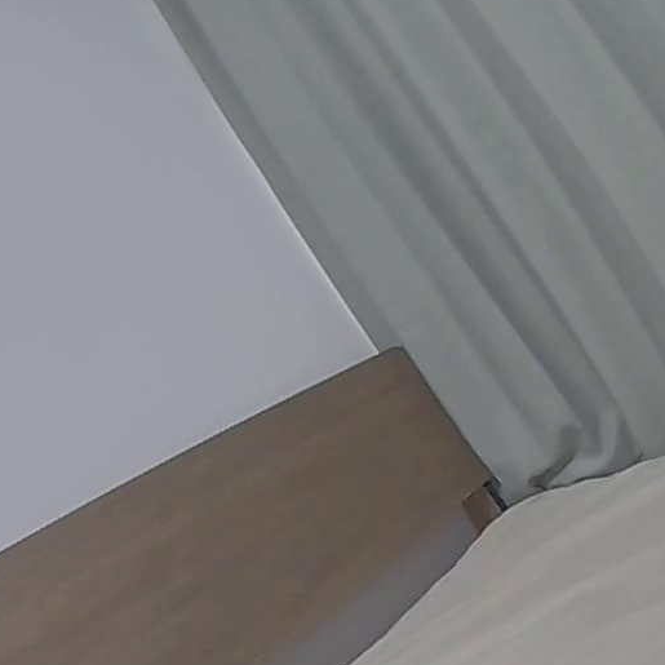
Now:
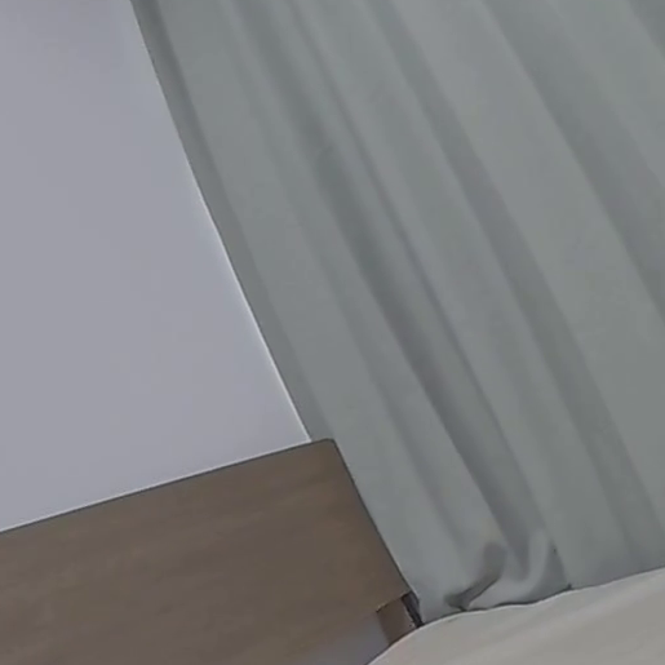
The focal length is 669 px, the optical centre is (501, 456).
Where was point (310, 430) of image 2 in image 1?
[378, 341]
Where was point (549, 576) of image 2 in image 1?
[621, 449]
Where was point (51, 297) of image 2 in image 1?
[113, 254]
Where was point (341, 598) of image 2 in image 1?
[431, 494]
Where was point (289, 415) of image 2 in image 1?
[354, 328]
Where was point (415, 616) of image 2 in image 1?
[499, 501]
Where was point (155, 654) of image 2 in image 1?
[282, 568]
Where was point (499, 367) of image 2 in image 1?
[558, 264]
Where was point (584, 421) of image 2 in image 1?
[643, 306]
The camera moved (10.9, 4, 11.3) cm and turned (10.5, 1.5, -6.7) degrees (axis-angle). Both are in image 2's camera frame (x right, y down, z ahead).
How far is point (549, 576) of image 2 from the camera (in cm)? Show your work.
Same point in image 1: (621, 449)
Lens distortion: small
With the camera's turn undone = (621, 449) rotated by (-10.5, -1.5, 6.7) degrees = (598, 586)
Parallax in x = 598 - 549 = 49 px
Pixels from centre = 598 - 501 = 97 px
Depth = (focal length * move right - pixels from centre * move ahead) / parallax = (669 * 10.9 - 97 * 11.3) / 49 = (7292.1 - 1096.1) / 49 = 6196 / 49 = 126.4 cm
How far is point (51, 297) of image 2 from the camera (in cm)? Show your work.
Same point in image 1: (113, 254)
Lens distortion: too large to triangulate
Estimated depth: about 119.2 cm
